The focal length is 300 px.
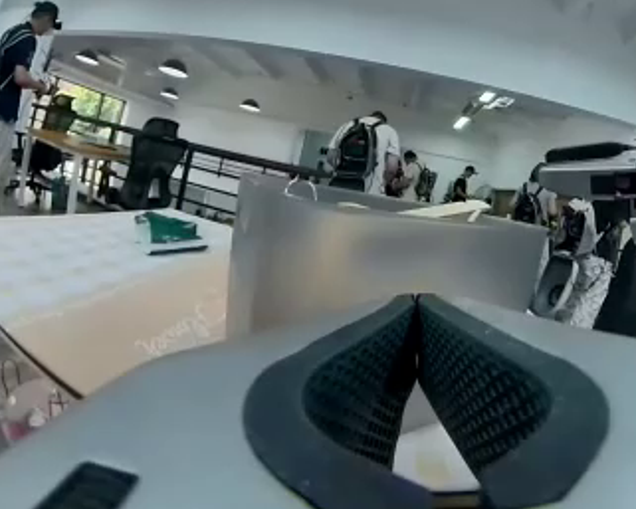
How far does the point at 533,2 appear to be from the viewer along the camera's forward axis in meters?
1.925

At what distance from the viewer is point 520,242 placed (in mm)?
305

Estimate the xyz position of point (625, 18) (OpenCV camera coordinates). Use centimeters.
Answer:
(351.9, -256.6, 150.8)

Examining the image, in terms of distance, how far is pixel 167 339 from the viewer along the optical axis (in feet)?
1.564

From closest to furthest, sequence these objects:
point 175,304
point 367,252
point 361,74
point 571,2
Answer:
point 367,252
point 175,304
point 571,2
point 361,74

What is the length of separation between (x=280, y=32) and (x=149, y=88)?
479.1cm

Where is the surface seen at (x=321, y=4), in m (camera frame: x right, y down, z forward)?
(-0.140, -2.707, 2.628)

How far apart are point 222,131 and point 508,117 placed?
575.1cm

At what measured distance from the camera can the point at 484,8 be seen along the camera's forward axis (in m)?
2.138

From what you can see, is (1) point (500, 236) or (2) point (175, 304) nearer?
(1) point (500, 236)

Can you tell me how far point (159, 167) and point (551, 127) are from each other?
596.7 centimetres

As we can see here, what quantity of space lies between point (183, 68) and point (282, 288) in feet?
22.335

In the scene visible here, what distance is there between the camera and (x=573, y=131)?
3.441 metres

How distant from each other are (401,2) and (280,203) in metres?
3.503

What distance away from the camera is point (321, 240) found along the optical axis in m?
0.239

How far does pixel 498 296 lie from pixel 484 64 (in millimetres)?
3188

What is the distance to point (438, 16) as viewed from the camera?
7.614 feet

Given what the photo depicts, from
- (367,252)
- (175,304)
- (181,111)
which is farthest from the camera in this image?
(181,111)

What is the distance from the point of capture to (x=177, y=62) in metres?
5.234

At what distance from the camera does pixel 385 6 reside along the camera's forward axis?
8.040 ft

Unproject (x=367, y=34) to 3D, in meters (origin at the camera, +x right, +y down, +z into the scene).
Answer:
(0.403, -2.301, 2.589)

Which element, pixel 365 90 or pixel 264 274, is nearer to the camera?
pixel 264 274

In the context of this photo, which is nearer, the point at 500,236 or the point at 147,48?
the point at 500,236
